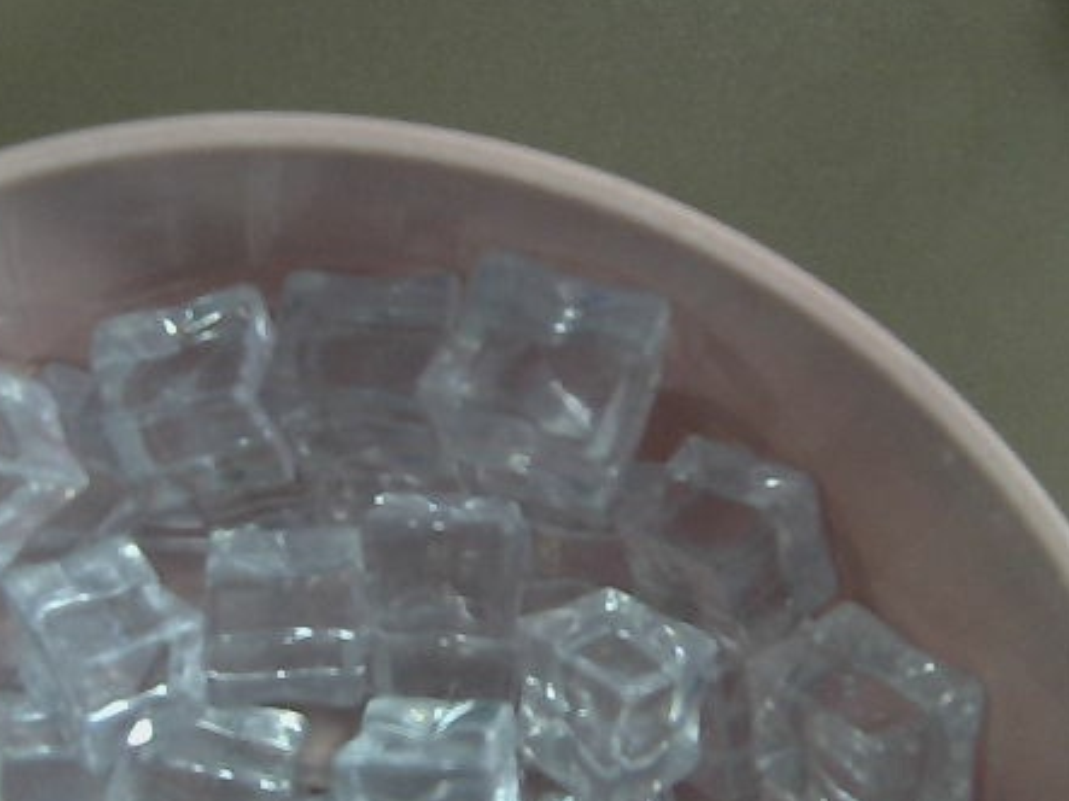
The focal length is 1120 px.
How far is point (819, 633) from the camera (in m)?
0.155
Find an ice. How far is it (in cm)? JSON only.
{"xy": [425, 790], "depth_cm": 15.8}
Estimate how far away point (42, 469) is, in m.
0.147
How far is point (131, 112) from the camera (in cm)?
21.2
